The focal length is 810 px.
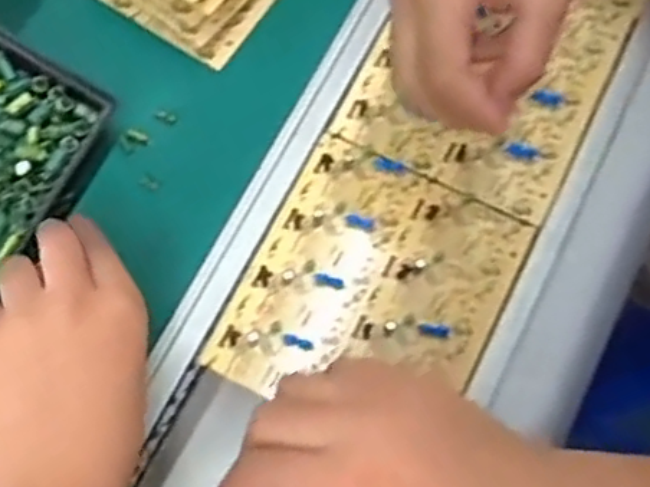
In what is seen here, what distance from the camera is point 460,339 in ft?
1.334

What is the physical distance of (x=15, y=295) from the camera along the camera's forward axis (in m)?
0.323

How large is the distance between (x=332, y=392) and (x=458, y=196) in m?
0.167

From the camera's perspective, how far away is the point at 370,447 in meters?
0.267

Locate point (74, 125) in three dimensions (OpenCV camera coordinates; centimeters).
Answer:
(-12.6, -5.9, 39.6)

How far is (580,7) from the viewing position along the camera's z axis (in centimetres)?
46.9

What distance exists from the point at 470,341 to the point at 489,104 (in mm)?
123

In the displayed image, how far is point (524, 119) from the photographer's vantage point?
44.5cm

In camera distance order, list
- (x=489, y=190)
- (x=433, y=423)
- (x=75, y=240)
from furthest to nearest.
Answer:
(x=489, y=190) > (x=75, y=240) > (x=433, y=423)

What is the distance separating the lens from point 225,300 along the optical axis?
0.406 metres

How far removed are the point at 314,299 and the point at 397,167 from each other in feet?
0.278

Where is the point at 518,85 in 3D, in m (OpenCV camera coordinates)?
(0.079, -0.066, 0.347)

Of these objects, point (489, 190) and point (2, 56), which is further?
point (489, 190)

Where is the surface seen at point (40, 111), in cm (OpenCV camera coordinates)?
(-14.1, -6.5, 39.0)

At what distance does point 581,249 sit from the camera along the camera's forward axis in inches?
16.34

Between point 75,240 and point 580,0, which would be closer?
point 75,240

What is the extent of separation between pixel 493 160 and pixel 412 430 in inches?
7.98

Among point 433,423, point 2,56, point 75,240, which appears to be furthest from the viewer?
point 2,56

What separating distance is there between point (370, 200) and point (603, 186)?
4.65 inches

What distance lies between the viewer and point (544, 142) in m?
0.442

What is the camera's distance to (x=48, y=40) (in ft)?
1.486
